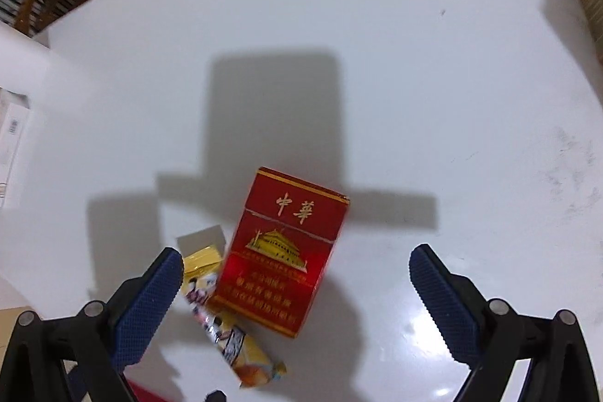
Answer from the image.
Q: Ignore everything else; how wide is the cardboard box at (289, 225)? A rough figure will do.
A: Something like 6 centimeters.
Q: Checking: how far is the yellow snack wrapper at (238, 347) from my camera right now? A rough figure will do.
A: It's roughly 15 centimeters from the lens.
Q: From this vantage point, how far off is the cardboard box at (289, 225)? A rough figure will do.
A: Somewhere near 16 centimeters.
